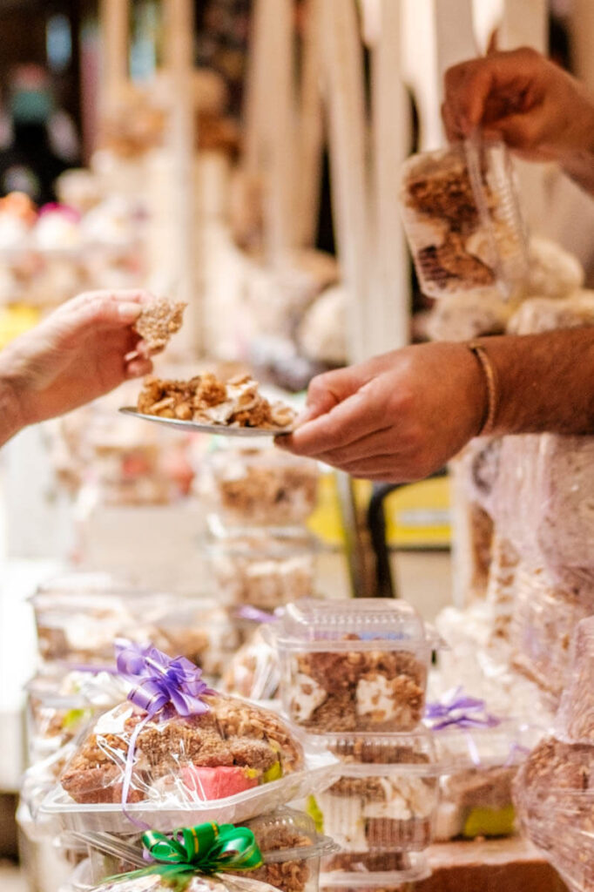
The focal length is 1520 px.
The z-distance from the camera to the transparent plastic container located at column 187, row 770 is 39.6 inches.
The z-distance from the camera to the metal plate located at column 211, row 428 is 44.7 inches.
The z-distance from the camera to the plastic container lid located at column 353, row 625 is 46.3 inches.
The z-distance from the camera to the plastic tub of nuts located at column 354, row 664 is 45.3 inches.
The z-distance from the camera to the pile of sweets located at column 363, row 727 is 45.6 inches.
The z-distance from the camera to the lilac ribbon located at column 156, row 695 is 41.1 inches.
